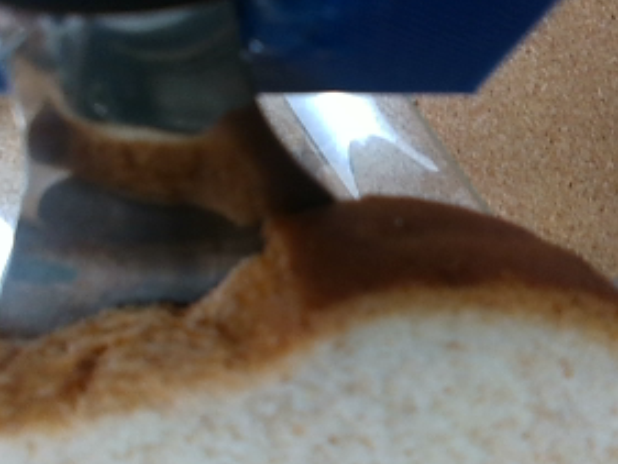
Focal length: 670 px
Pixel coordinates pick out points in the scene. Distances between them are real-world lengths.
**Report the point-to-point distance between pixel (313, 157) and pixel (533, 210). Roughly is fine.**
Approx. 3 inches

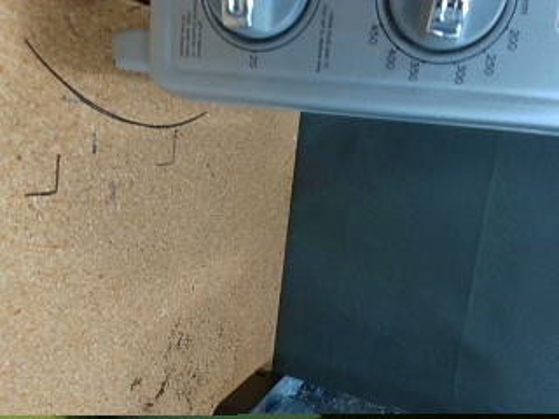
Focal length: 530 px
**Report the point-to-point distance between pixel (299, 334) and pixel (297, 185). Roughly is fine.**
Approx. 6 inches

